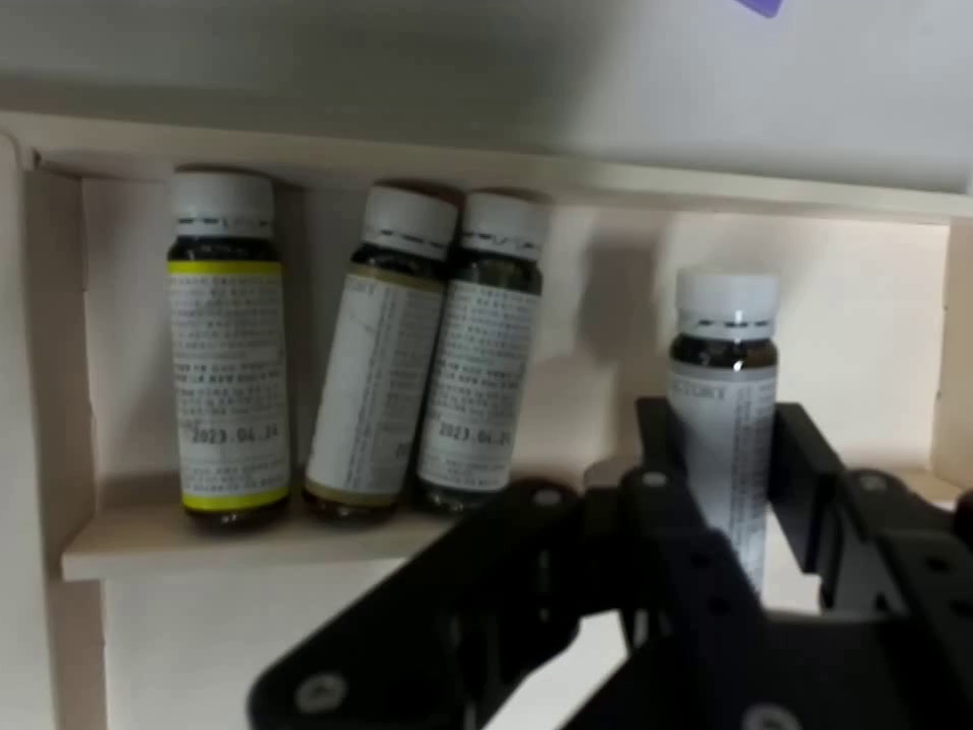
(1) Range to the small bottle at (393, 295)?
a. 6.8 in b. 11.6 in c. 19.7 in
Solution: a.
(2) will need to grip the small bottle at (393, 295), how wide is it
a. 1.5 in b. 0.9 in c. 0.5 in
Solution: b.
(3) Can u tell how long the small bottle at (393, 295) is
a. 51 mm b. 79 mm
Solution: b.
